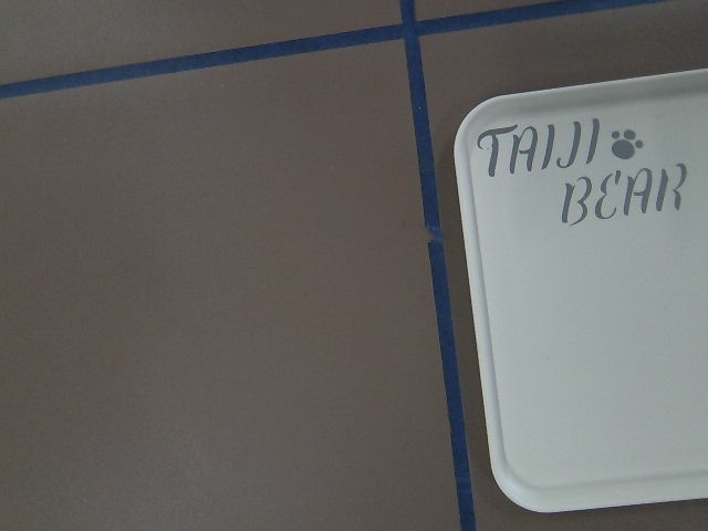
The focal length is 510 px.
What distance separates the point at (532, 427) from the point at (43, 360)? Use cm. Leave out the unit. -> 33.8
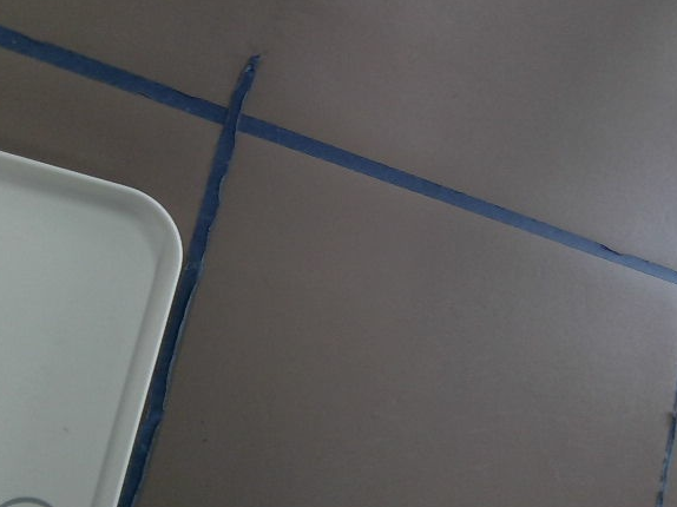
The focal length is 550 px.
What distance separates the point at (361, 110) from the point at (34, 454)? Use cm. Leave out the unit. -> 25.5
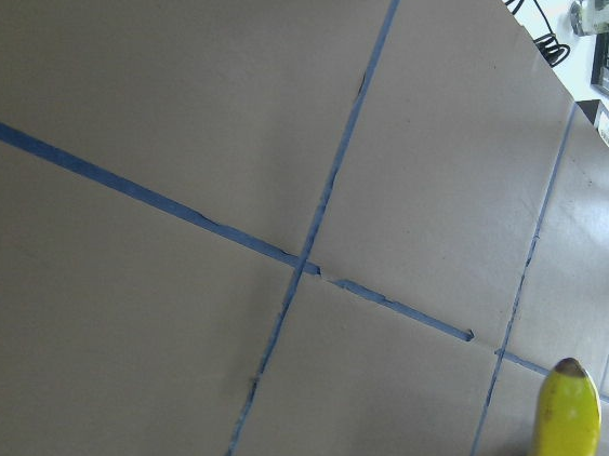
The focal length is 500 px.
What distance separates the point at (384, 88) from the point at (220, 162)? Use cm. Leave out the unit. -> 20.0
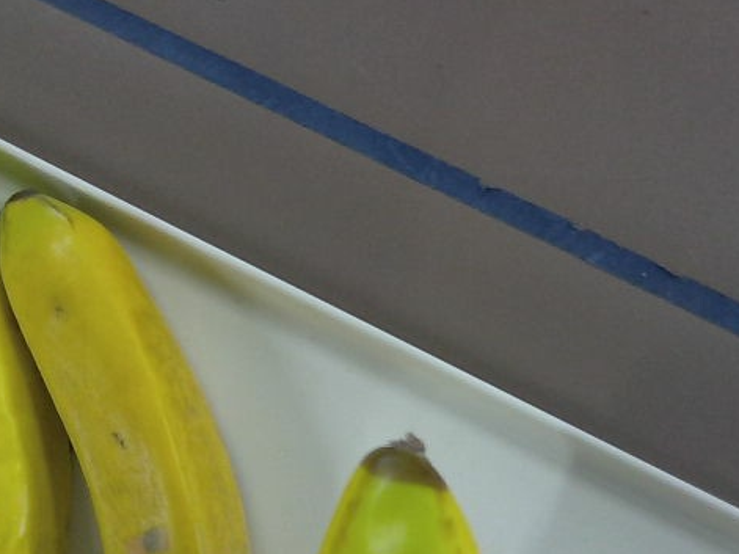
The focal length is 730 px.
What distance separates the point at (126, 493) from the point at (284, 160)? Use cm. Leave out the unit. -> 11.4
